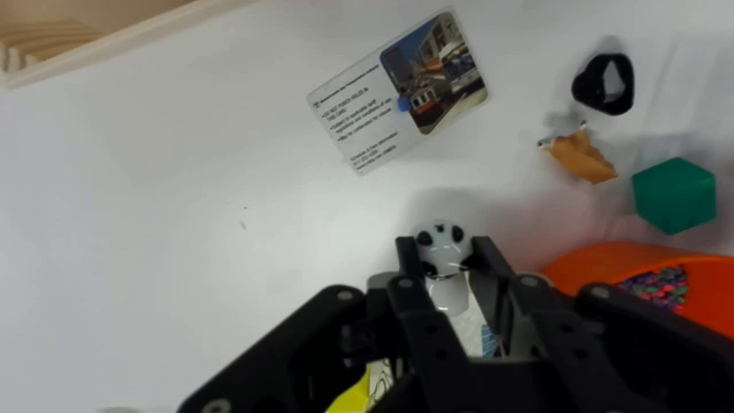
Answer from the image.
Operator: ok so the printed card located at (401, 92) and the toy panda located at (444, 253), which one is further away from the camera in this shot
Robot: the printed card
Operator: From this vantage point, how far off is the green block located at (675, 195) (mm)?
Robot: 231 mm
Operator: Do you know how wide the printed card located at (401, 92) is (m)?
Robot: 0.053 m
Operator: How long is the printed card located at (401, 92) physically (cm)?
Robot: 8.5 cm
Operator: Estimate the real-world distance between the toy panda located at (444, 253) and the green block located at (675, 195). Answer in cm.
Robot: 15.9 cm
